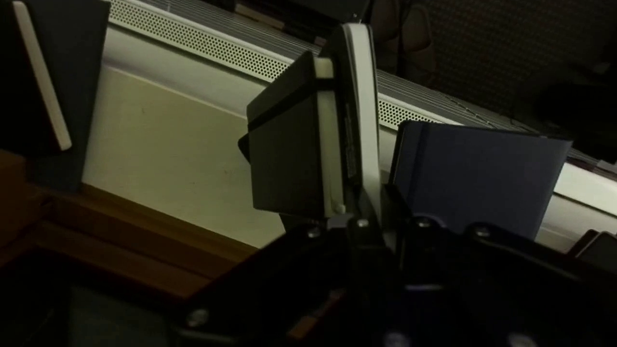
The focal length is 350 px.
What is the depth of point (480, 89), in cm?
132.3
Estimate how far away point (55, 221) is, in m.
0.402
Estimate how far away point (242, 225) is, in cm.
39.8
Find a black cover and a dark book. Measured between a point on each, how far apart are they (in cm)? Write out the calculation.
Black cover: at (474, 175), depth ≈ 31.2 cm
Dark book: at (35, 136), depth ≈ 35.5 cm
Offset across the image ≈ 42.2 cm
Depth offset = 35.5 − 31.2 = 4.3 cm
Distance = √(offset across the image² + depth offset²) = √(42.2² + 4.3²) = 42.4 cm
